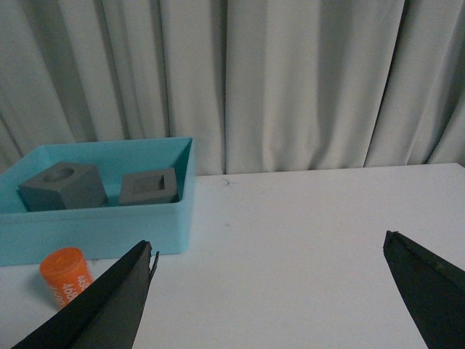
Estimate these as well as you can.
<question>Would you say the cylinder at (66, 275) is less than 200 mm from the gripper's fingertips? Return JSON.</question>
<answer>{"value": false}</answer>
